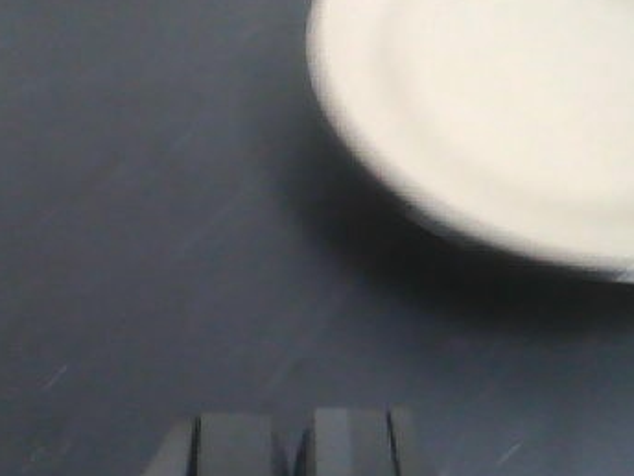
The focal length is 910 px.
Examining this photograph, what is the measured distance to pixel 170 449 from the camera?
4.12 inches

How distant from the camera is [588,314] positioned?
37.5 centimetres

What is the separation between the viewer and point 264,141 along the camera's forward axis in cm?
42.1

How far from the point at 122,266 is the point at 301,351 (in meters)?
0.08

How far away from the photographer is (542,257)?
0.32 metres

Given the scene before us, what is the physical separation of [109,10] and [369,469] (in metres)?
0.41

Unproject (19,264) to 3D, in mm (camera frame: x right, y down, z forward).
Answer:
(-123, 11, 375)

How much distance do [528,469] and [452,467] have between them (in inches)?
1.09

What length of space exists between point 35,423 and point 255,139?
16.2cm

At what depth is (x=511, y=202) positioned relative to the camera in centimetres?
34.0

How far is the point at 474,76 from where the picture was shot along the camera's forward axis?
0.39 m

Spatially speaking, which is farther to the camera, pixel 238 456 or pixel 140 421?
pixel 140 421

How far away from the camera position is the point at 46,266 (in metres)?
0.38

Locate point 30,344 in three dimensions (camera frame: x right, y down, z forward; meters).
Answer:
(-0.112, 0.041, 0.354)

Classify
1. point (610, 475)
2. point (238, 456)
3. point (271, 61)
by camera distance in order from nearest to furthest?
point (238, 456)
point (610, 475)
point (271, 61)

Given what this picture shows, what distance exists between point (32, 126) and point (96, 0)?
0.09 meters

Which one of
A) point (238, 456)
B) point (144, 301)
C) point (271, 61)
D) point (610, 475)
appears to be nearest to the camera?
point (238, 456)

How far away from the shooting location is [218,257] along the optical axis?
15.02 inches

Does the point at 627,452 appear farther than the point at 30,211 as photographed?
No

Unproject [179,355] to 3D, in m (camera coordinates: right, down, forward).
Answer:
(-0.054, 0.046, 0.354)

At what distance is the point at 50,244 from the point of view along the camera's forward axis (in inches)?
15.00

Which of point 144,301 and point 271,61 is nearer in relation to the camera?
point 144,301
